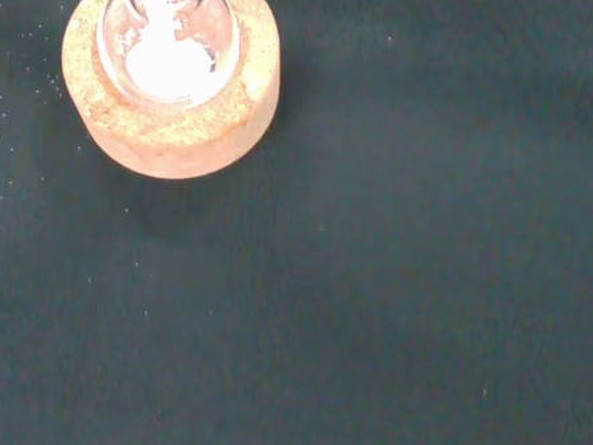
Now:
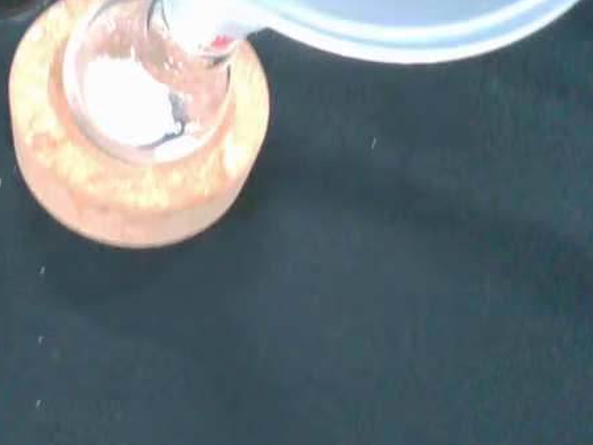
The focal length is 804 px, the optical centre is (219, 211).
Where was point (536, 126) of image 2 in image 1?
out of view
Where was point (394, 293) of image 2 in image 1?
[427, 167]
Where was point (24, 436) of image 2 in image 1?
[139, 341]
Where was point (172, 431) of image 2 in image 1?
[254, 316]
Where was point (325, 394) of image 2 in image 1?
[378, 263]
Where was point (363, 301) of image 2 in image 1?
[400, 179]
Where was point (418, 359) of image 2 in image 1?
[457, 219]
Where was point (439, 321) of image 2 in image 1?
[472, 182]
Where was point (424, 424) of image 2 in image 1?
[470, 272]
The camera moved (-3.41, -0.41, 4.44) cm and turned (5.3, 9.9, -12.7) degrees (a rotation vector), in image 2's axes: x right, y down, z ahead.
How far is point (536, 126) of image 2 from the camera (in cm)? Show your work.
In image 1: out of view, so can't triangulate
Depth by eye ≈ 30.8 cm
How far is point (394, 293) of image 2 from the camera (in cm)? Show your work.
In image 1: (427, 167)
Lens distortion: small
Without the rotation = (427, 167) rotated by (-5.3, -9.9, 12.7) degrees = (281, 272)
Disparity in x = 281 − 394 = -113 px
Pixels from centre = 281 − 219 = 62 px
Depth = (focal length × move right − pixels from centre × move ahead) ÷ disparity = (804 × (-3.41) − 62 × 4.44) ÷ (-113) = (-2741.64 − 275.28) ÷ (-113) = -3016.92 ÷ (-113) = 26.7 cm
